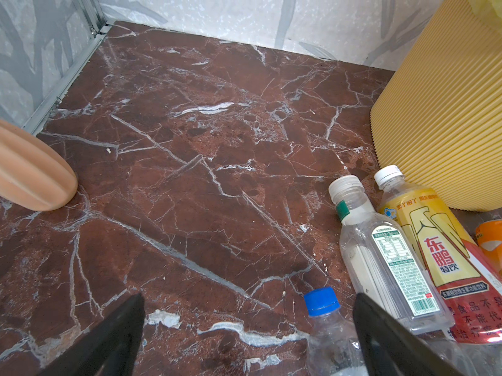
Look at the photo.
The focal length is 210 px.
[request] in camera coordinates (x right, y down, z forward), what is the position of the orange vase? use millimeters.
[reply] (-203, -22, 178)
